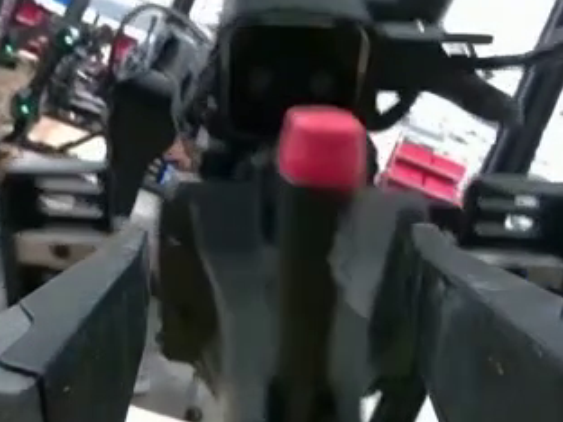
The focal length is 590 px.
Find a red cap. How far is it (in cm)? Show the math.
Location: (325, 150)
Opposite edges: (281, 141), (366, 155)
Apparent size = sqrt((366 - 281)^2 + (155 - 141)^2) = 86 px
Real size: about 1.5 cm
Depth = focal length * real size / apparent size = 590 * 1.5 / 86 = 10.3 cm
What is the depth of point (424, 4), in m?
0.236
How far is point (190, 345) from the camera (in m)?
0.174
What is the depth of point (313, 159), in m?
0.099
